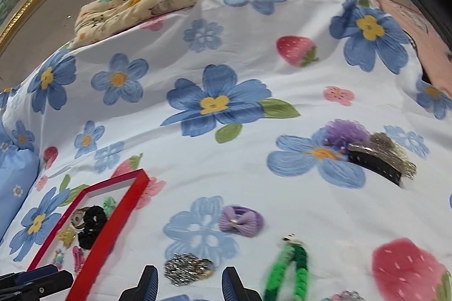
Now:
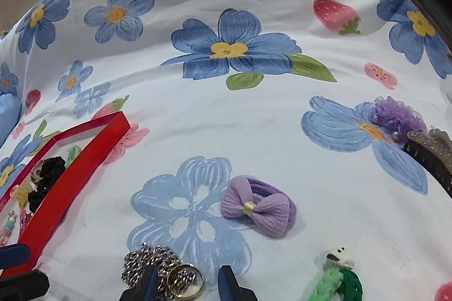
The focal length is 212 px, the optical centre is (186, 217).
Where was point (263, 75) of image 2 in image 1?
[242, 124]
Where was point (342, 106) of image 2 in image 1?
[301, 138]
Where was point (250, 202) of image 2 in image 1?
[234, 219]
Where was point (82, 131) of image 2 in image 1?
[110, 184]
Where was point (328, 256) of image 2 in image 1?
[283, 239]
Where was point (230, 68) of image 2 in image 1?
[217, 122]
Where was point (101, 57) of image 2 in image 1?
[110, 117]
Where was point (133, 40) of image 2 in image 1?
[136, 102]
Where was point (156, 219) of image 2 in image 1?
[181, 239]
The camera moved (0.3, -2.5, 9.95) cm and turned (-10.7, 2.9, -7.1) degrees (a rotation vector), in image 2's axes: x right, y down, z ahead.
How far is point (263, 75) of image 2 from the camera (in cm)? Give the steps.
Same point in image 1: (242, 124)
Lens distortion: too large to triangulate
Estimated depth ≈ 24.8 cm
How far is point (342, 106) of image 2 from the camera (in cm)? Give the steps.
Same point in image 1: (301, 138)
Lens distortion: too large to triangulate
Estimated depth ≈ 18.0 cm
